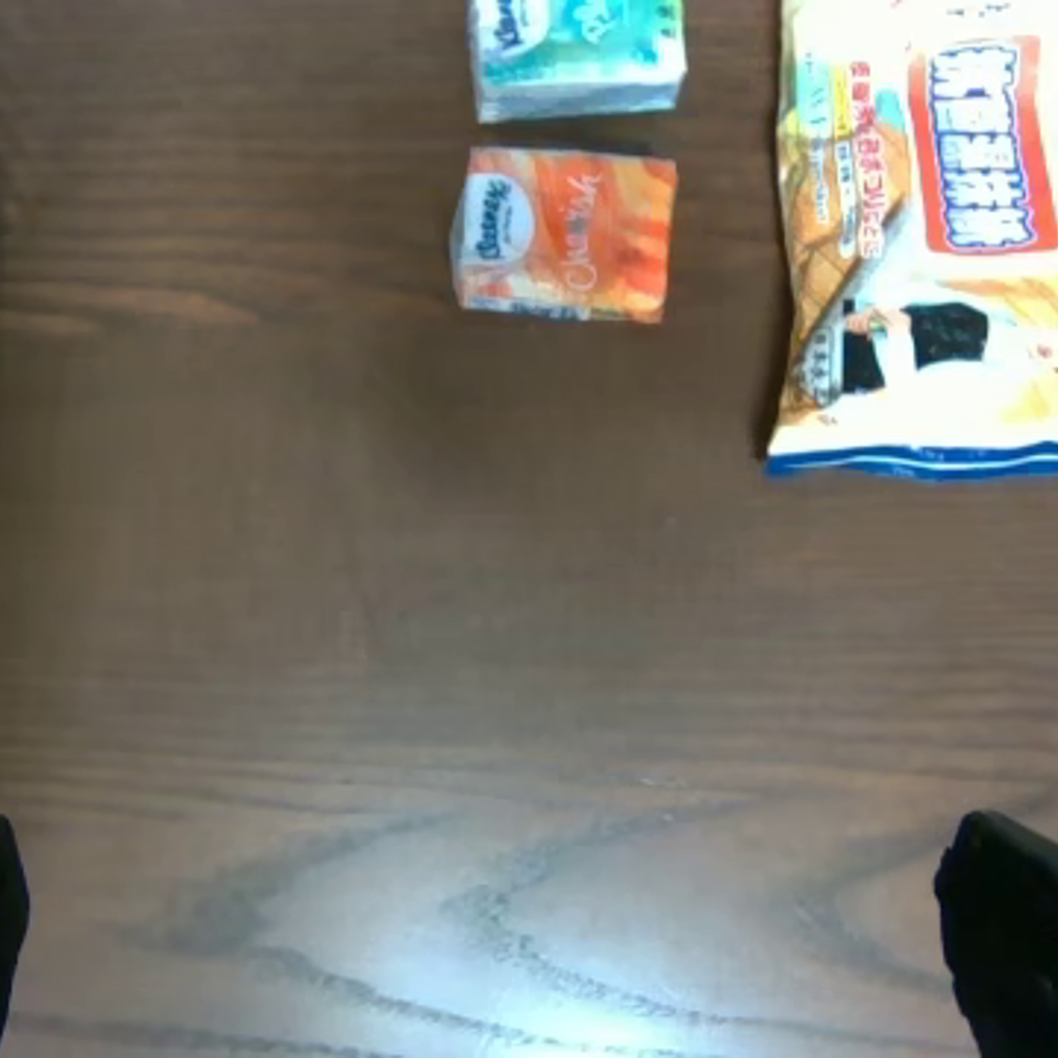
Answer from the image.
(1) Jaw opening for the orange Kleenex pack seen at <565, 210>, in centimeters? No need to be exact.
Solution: 7
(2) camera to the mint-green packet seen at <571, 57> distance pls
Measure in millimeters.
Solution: 329
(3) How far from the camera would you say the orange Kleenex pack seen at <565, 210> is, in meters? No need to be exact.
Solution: 0.33
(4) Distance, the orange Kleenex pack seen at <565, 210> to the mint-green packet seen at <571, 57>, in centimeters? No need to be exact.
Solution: 6
